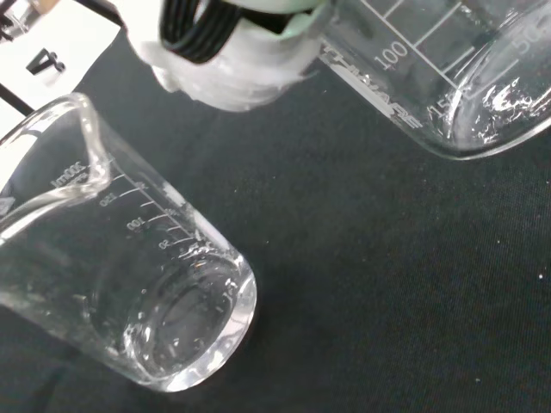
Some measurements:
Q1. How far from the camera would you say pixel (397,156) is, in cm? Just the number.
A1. 22.5

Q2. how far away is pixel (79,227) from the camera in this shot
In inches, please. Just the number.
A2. 6.2

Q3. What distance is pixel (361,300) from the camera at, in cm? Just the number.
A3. 18.7

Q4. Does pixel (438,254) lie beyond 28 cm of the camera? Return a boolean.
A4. False

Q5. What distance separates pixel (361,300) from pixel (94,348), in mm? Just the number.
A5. 94

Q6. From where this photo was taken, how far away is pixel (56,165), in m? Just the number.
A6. 0.202

